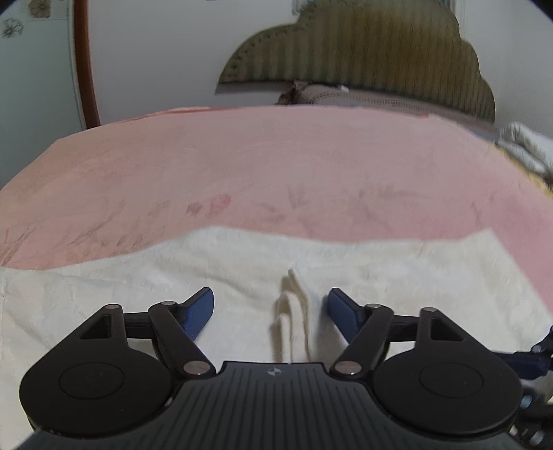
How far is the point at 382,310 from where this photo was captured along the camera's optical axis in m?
0.10

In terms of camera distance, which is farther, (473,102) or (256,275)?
(473,102)

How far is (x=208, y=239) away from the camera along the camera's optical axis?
0.19 meters

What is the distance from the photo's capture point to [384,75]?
116.6 cm

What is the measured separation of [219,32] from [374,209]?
125.0 cm

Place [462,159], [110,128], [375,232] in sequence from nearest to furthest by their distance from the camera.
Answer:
[375,232], [462,159], [110,128]

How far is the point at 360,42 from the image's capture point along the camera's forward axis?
40.65 inches

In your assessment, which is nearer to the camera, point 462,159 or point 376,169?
point 376,169

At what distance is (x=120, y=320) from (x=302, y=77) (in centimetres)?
137.0

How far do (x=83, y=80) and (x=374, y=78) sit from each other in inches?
62.67

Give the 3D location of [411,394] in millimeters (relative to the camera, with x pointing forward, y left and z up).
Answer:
(45, -32, -36)

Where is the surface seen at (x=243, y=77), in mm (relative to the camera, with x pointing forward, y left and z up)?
(1110, 150, 782)

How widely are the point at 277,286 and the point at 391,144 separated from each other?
37.7 centimetres

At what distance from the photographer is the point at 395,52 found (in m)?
1.07

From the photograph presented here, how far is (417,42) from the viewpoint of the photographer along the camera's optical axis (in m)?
1.02

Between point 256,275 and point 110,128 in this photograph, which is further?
point 110,128

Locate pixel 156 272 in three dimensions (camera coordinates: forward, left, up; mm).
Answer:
(168, 83, -26)

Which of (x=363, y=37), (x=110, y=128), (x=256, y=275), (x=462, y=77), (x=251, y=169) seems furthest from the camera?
(x=462, y=77)

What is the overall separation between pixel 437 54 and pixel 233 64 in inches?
49.31

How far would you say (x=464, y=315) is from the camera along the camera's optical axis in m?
0.15

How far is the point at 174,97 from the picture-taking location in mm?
1143

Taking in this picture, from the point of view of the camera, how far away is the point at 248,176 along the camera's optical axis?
0.30m

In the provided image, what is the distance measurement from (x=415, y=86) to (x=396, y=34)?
0.35 m
